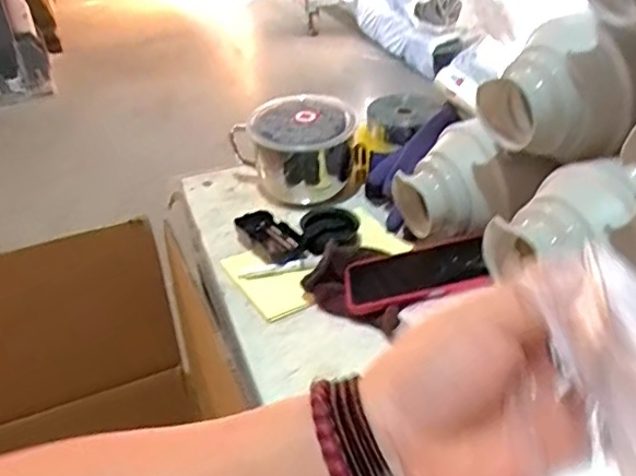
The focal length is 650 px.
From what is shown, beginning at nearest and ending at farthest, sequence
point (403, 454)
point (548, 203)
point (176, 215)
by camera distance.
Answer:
point (403, 454), point (548, 203), point (176, 215)

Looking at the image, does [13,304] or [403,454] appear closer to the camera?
[403,454]

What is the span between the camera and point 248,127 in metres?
0.89

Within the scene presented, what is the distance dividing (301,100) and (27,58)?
203.3cm

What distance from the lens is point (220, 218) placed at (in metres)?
0.89

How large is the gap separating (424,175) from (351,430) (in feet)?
1.72

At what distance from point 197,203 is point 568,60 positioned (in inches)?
20.71

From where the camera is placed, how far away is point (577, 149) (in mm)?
612

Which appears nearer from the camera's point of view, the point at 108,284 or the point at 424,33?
the point at 108,284

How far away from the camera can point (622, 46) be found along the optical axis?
591 millimetres

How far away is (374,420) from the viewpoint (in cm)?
24.6

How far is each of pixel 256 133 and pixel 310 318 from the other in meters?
0.29

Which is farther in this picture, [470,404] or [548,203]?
[548,203]

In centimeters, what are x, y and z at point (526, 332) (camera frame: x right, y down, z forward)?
(7.9, 3.6, 24.5)

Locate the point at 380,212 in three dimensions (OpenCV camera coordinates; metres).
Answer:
(0.087, -0.035, 0.894)

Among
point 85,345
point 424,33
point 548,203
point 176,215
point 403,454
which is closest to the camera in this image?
point 403,454

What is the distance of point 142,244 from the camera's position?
2.542ft

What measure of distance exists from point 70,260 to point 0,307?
107 mm

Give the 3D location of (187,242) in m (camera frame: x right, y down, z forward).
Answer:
(-0.181, 0.007, 0.894)

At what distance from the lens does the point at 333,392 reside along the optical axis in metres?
0.26

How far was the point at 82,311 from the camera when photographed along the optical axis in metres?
0.81

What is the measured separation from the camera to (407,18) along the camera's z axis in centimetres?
271.2

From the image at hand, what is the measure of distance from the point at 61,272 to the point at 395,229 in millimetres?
416
